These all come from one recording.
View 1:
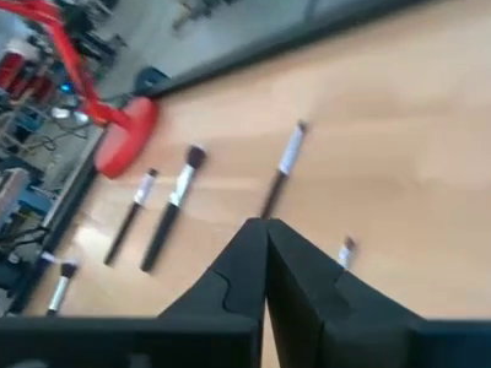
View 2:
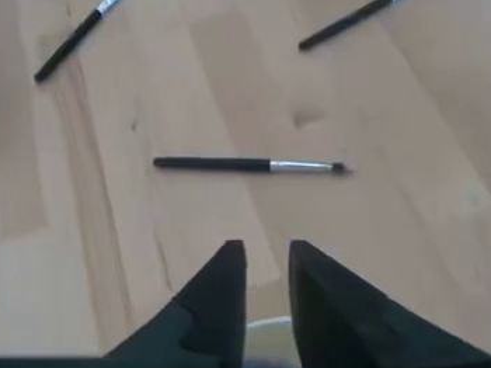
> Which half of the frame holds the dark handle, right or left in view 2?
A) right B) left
B
